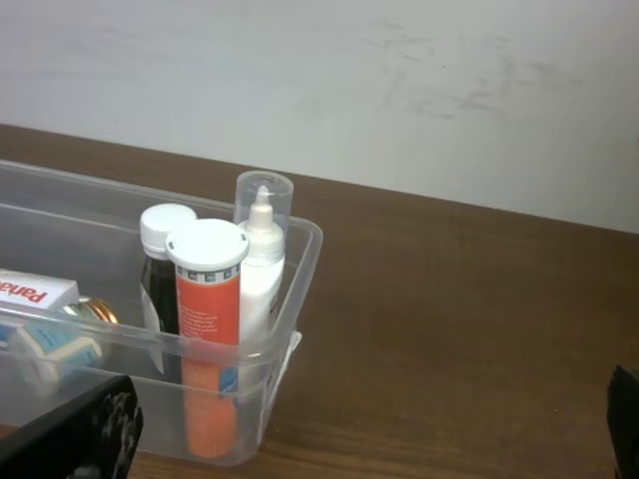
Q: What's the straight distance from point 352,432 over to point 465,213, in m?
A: roughly 0.385 metres
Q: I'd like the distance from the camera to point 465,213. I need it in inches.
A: Somewhere near 23.3 inches.
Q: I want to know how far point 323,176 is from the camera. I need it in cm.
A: Its depth is about 62.8 centimetres.
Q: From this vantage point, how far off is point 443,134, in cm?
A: It's 57.4 centimetres away.
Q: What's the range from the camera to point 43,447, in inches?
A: I'd say 2.7 inches.
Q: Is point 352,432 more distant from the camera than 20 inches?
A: Nope.
